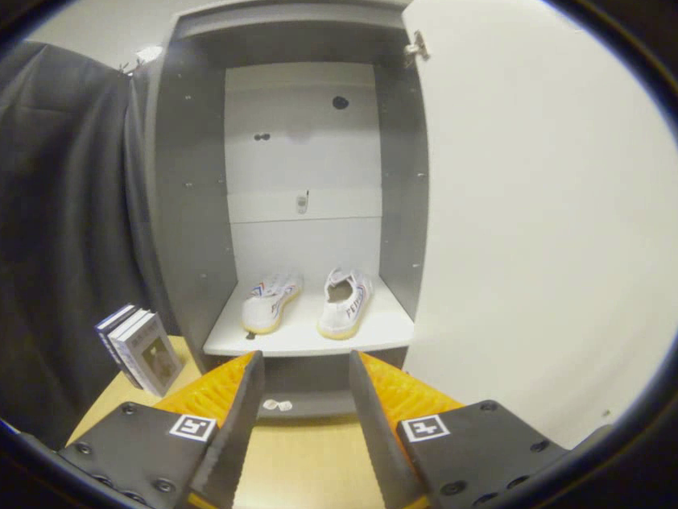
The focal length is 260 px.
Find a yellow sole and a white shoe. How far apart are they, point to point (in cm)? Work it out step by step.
Yellow sole: pixel (258, 331), depth ≈ 38.4 cm
White shoe: pixel (348, 284), depth ≈ 47.3 cm
Gap across the image ≈ 16.3 cm
Depth gap = 47.3 - 38.4 = 8.9 cm
Straight-line distance = √(gap across the image² + depth gap²) = √(16.3² + 8.9²) = 18.6 cm
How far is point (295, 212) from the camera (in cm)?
58.8
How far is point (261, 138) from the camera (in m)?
0.530
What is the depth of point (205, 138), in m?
0.415
